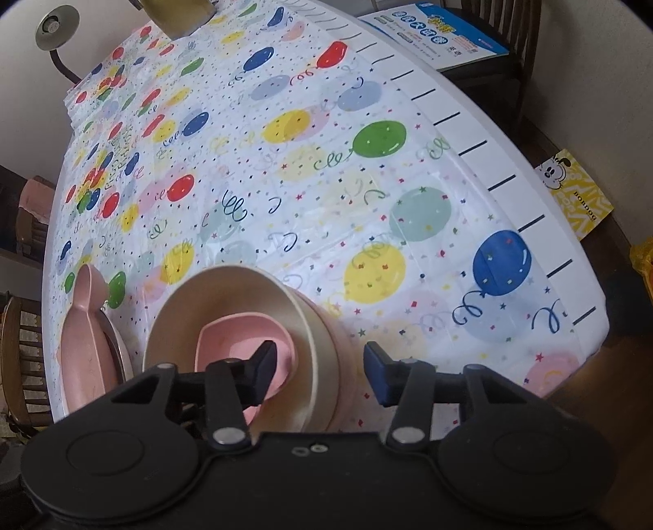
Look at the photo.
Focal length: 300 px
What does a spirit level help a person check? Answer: A spirit level helps check whether a surface is perfectly horizontal or vertical.
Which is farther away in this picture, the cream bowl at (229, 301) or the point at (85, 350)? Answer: The point at (85, 350) lies farther out.
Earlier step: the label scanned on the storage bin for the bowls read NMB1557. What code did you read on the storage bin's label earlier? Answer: The label on the storage bin read NMB1557.
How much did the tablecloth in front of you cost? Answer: I can't tell what the tablecloth cost from the photo.
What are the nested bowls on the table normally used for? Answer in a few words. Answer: Holding or serving food
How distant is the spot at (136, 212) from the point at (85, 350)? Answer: 195 mm
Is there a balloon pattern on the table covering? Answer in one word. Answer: Yes
